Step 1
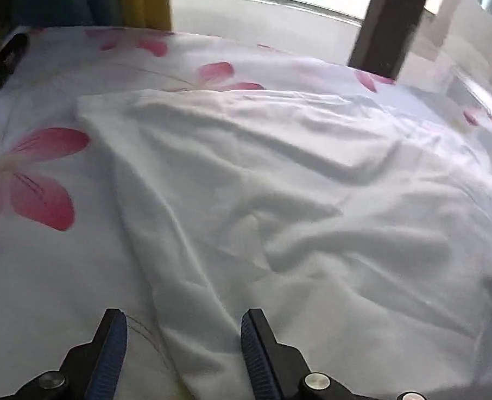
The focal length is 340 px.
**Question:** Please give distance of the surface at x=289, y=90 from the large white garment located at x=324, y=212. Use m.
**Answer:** Roughly 0.16 m

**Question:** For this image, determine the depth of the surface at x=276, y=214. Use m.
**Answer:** Roughly 0.17 m

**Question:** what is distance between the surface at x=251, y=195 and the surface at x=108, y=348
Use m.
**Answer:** Roughly 0.11 m

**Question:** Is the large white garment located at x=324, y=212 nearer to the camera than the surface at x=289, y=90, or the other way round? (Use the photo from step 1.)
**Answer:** The large white garment located at x=324, y=212

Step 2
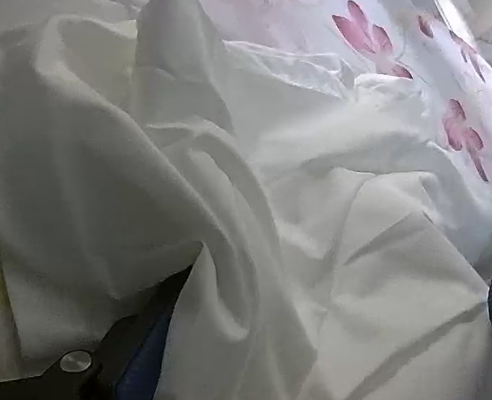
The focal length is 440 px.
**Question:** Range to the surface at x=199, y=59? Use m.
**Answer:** Roughly 0.13 m

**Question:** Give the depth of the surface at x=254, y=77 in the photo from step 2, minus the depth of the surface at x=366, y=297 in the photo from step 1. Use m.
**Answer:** 0.02 m

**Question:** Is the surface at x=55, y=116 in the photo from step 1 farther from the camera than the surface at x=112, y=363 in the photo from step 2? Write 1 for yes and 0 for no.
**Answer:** 1

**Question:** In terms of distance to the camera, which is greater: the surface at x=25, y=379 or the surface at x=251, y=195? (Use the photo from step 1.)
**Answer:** The surface at x=251, y=195

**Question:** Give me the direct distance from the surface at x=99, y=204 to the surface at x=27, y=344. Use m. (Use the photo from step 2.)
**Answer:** Roughly 0.04 m

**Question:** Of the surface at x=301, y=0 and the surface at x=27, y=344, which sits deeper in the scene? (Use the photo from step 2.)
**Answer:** The surface at x=301, y=0

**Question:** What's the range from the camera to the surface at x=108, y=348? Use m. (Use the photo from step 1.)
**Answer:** Roughly 0.09 m

